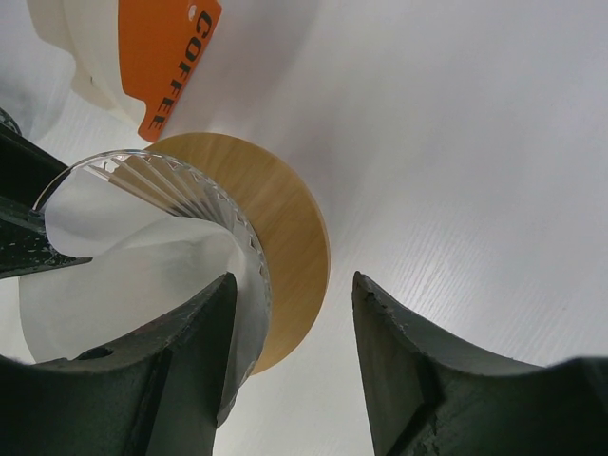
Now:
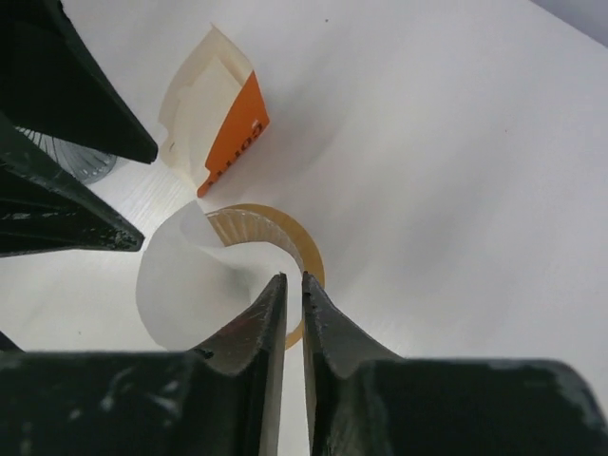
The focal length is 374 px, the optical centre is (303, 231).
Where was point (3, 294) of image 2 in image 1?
out of view
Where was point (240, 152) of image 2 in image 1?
[189, 63]
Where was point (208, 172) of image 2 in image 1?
[143, 104]
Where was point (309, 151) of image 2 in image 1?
[286, 40]
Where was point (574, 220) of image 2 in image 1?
out of view
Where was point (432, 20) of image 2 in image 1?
out of view
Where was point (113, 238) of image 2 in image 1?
moved
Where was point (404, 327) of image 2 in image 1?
[461, 263]
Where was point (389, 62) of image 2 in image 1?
out of view
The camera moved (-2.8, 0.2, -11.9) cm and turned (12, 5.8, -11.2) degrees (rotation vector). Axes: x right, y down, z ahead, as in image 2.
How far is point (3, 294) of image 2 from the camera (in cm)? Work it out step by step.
Match in image 1: out of view, so can't triangulate
Estimated depth ≈ 44.3 cm
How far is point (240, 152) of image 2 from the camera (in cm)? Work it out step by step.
Match in image 1: (189, 63)
Lens distortion: small
Corrected for the turn = (189, 63) rotated by (-12, -5.8, 11.2) degrees = (183, 125)
Shift in x = 183 − 240 = -57 px
Pixels from centre = 183 − 303 = -120 px
Depth = (focal length × move right − pixels from centre × move ahead) / shift = (374 × (-2.8) − (-120) × (-11.9)) / (-57) = (-1047.2 − 1428) / (-57) = -2475.2 / (-57) = 43.4 cm
